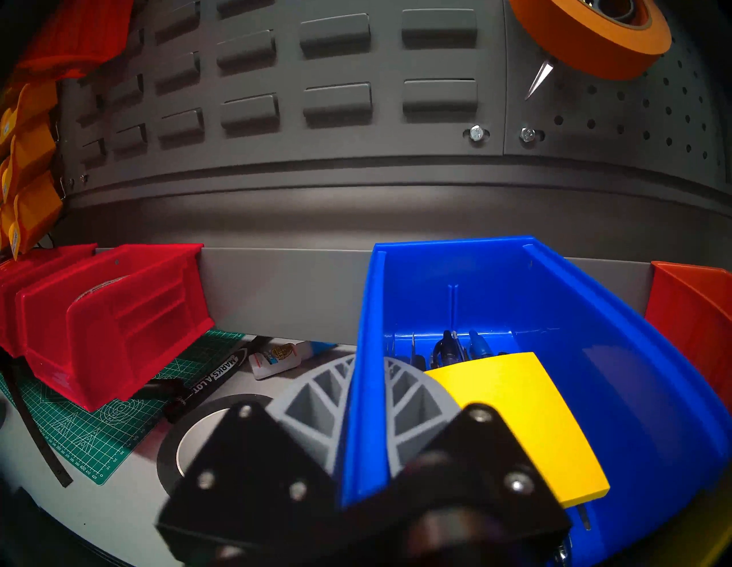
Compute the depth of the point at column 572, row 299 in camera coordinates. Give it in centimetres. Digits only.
12.7
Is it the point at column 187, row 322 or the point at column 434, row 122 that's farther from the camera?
point at column 187, row 322
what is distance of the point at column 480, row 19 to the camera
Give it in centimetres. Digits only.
15.4
